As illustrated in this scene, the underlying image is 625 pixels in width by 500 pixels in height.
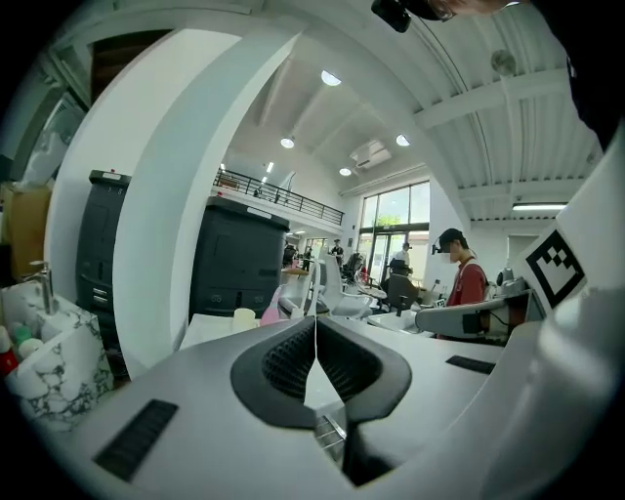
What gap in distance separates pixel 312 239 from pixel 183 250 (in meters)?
7.233

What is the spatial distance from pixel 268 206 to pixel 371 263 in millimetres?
4985

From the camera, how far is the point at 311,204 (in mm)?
6821

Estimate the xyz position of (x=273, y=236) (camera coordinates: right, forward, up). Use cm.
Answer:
(-23.3, 83.7, 6.6)

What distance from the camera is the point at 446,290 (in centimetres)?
323.0

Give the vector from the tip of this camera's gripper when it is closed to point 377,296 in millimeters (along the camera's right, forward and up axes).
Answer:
(928, 1923, -664)

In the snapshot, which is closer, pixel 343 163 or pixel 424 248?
pixel 424 248

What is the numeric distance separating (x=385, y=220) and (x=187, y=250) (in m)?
6.677

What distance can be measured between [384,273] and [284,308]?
17.902 feet

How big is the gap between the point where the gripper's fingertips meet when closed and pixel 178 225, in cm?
45.0

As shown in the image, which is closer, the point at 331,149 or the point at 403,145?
the point at 403,145

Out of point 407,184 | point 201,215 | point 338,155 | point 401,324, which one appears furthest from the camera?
point 338,155

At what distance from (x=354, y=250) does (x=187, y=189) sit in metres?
6.963

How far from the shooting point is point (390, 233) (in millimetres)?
5686

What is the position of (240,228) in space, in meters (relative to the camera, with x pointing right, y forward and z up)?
(-0.370, 0.695, 0.101)

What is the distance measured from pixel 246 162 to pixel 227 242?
623.0 centimetres

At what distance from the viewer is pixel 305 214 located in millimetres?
6672

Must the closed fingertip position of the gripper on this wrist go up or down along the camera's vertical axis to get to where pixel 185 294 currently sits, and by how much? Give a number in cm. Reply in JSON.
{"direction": "down", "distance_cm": 12.7}

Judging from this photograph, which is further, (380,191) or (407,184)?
(380,191)

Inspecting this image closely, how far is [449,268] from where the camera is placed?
3336mm

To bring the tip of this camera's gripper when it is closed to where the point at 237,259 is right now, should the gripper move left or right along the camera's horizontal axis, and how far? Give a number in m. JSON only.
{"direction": "left", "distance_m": 0.393}

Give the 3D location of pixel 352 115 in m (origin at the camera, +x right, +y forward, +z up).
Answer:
(1.239, 3.797, 4.348)

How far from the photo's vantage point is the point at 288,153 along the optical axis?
18.477 feet

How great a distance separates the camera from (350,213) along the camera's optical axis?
7.457m

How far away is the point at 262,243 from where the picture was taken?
78.5 cm

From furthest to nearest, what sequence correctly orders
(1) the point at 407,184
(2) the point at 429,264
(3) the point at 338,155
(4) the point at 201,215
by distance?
1. (3) the point at 338,155
2. (1) the point at 407,184
3. (2) the point at 429,264
4. (4) the point at 201,215

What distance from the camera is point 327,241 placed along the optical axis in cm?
759.2
